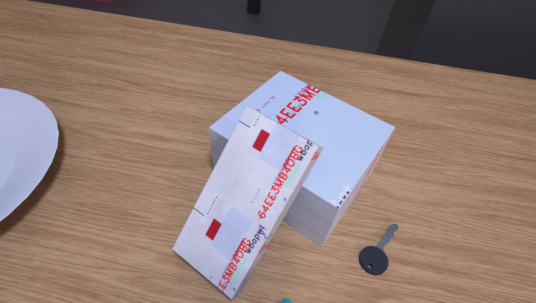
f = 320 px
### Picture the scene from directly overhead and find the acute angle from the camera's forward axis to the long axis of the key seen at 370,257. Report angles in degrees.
45

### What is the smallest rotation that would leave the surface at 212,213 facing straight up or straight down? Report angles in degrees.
44

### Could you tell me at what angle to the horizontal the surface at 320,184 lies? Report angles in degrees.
0

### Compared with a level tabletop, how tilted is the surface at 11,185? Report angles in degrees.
21

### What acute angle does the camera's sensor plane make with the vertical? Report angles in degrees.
50

